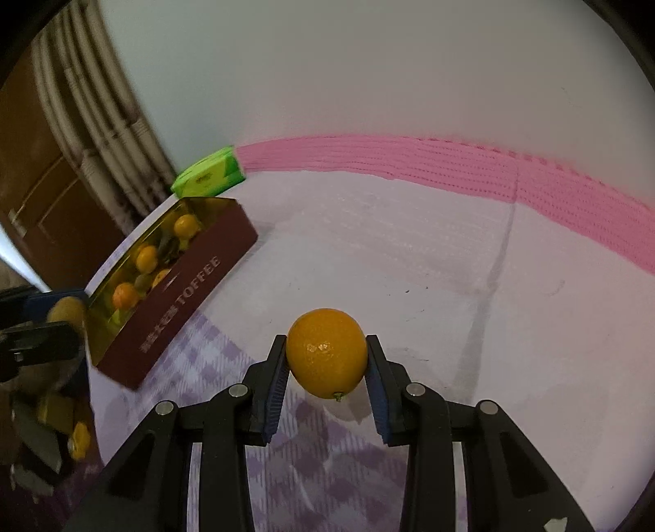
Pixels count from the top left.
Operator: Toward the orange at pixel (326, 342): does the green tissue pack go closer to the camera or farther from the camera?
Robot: closer
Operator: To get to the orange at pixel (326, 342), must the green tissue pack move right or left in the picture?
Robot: right
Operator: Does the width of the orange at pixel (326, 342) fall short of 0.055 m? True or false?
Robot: true
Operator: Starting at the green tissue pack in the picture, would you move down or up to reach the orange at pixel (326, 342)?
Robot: down
